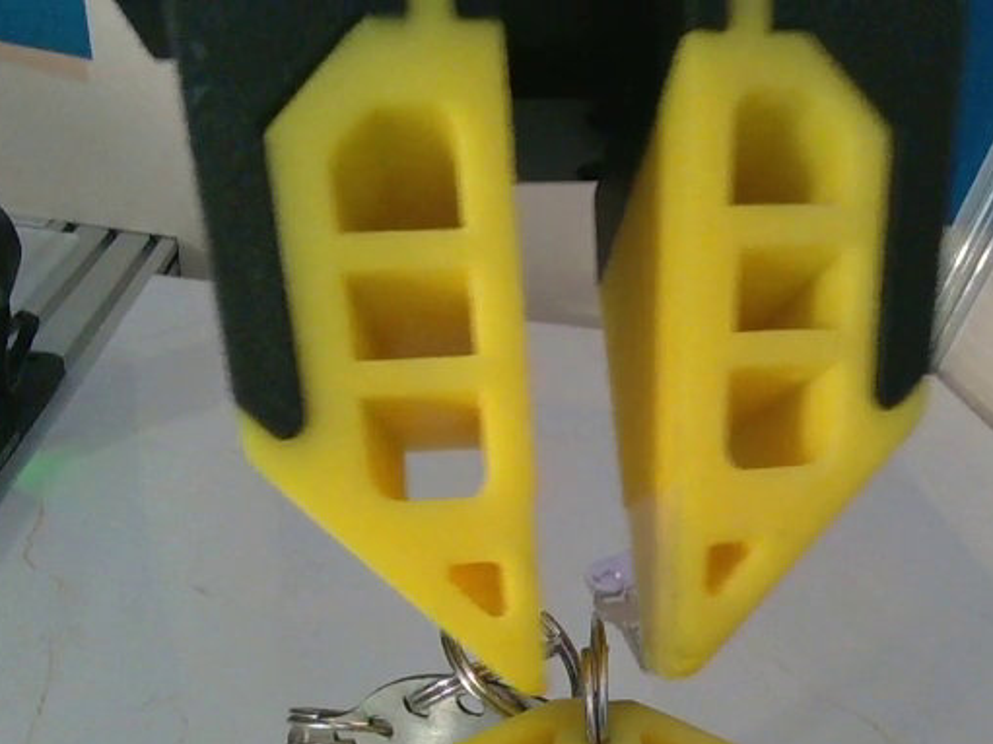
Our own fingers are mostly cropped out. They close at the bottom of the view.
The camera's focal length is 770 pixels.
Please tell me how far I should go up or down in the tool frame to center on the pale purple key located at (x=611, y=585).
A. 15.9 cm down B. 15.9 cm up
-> A
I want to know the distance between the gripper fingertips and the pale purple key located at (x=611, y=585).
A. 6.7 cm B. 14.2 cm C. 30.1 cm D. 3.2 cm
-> C
